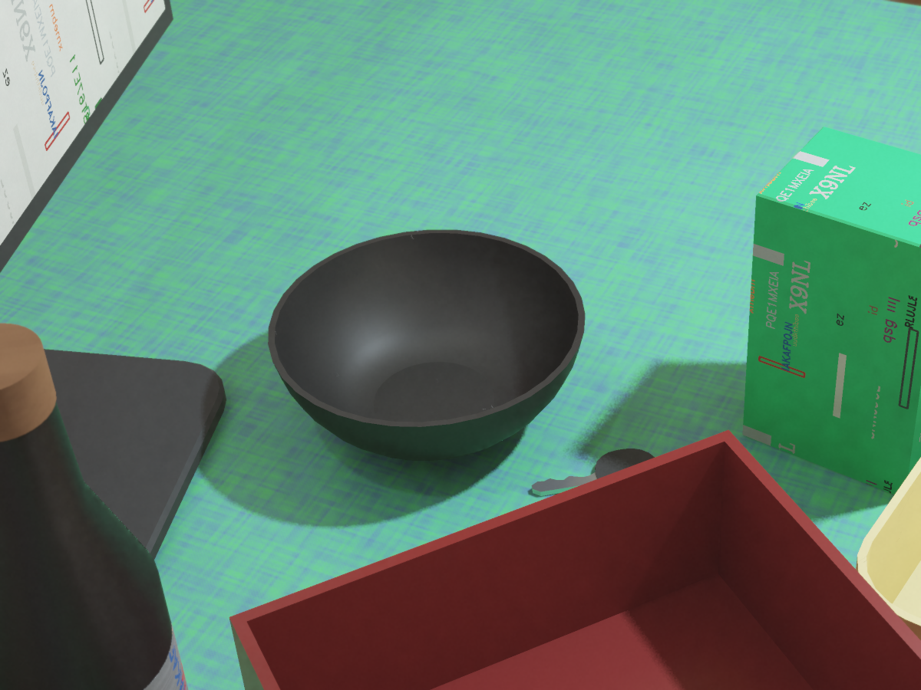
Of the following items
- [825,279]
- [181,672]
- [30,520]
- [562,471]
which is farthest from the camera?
[562,471]

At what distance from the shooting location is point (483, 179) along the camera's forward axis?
3.025 feet

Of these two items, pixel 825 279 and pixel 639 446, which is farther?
pixel 639 446

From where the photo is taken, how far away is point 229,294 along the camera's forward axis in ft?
2.81

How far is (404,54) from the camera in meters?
1.03

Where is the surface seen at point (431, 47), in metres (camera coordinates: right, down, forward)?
(-0.018, -0.182, 1.039)

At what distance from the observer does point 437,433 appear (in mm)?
697

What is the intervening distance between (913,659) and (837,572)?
4.3cm

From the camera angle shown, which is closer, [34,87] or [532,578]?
[532,578]

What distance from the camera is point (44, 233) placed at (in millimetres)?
908

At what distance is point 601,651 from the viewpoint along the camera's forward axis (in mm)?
656

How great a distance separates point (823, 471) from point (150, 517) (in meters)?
0.29

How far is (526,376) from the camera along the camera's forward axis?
77.6 centimetres

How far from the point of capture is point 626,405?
771 mm

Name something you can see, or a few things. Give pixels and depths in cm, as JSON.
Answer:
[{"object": "bowl", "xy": [427, 341], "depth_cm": 80.5}]

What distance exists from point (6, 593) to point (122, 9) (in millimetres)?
425

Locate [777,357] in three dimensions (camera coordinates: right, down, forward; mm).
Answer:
(132, 5, 711)

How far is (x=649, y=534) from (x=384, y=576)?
0.11m
